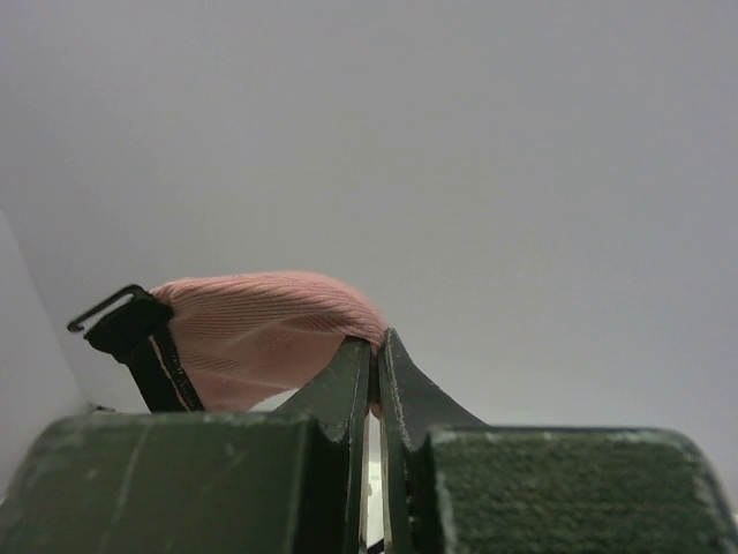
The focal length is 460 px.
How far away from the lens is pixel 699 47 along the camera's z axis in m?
0.402

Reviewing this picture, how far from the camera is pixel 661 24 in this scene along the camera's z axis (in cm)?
40.0

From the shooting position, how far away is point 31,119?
0.572 meters

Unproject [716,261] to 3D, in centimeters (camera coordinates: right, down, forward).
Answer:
(36.5, -2.4, 48.3)

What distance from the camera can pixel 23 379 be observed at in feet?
2.405

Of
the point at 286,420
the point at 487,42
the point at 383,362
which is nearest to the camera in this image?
the point at 286,420

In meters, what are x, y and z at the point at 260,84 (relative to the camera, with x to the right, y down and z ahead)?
(-0.129, -0.217, 0.492)

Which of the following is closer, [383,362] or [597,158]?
[383,362]

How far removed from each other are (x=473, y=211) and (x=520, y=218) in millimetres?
52

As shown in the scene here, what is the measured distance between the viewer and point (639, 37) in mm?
406

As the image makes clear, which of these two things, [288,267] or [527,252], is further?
[288,267]

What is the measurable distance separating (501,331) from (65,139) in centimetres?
61.1

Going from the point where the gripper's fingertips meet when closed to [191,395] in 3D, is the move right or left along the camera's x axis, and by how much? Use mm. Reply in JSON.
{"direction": "left", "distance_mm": 66}

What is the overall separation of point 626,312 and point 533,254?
0.134m

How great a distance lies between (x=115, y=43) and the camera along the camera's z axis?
0.504 meters

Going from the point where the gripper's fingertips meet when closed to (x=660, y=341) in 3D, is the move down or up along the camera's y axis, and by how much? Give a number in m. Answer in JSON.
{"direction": "down", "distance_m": 0.051}

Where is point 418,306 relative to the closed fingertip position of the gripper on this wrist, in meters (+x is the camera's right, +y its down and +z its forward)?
(0.053, 0.011, 0.437)

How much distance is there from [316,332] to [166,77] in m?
0.492

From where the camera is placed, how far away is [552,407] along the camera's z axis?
62.4cm

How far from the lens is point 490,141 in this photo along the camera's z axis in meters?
0.470

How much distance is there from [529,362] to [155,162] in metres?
0.544

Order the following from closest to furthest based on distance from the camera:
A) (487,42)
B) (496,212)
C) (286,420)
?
(286,420), (487,42), (496,212)

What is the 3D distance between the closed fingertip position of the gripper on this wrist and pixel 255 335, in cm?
4.1

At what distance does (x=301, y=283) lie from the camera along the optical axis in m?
0.144

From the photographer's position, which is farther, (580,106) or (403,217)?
(403,217)

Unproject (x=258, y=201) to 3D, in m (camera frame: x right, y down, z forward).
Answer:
(-0.147, -0.102, 0.558)

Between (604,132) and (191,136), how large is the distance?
1.497 feet
